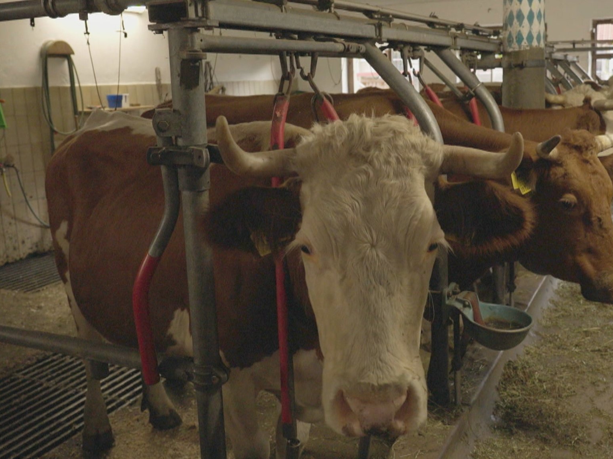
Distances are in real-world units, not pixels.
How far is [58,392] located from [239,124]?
2.13m

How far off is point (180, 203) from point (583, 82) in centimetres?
555

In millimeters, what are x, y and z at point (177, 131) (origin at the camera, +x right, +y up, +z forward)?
(-289, 219, 1416)

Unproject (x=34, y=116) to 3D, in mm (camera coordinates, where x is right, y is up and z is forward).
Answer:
(-2714, 1132, 6295)

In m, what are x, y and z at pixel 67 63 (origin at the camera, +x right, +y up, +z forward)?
(-2.50, 1.73, 6.58)

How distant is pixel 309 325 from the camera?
1.86m

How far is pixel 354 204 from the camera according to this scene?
146 centimetres

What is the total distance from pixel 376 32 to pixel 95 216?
1.34m

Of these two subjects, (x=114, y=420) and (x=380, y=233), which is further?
(x=114, y=420)

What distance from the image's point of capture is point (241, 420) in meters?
2.00

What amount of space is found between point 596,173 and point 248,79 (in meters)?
7.79

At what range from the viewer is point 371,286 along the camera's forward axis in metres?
1.42

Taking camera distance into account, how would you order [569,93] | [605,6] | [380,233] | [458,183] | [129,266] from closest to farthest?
1. [380,233]
2. [458,183]
3. [129,266]
4. [569,93]
5. [605,6]

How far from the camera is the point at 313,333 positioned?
1.89 m

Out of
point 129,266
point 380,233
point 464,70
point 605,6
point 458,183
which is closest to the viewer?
point 380,233

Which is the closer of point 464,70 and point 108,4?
point 108,4

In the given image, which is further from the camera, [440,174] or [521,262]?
[521,262]

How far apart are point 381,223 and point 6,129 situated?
5.56 metres

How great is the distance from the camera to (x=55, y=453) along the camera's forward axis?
290cm

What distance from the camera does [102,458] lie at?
9.42 feet

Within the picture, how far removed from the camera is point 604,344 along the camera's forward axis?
393cm

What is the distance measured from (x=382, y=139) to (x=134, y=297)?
2.44ft

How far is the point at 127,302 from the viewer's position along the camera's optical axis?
233 cm
